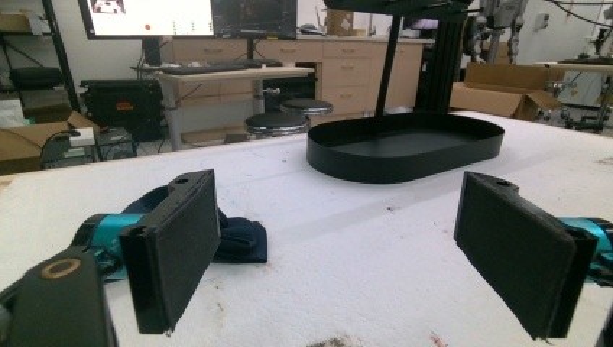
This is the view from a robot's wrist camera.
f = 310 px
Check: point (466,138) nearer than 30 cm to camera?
No.
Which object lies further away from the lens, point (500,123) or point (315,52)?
Point (315,52).
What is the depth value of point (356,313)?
Approximately 17.0 cm.
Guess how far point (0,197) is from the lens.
Approximately 29.2 cm.
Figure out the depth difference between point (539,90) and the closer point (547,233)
Approximately 185.3 cm.
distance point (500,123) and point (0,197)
Approximately 73.7 cm.
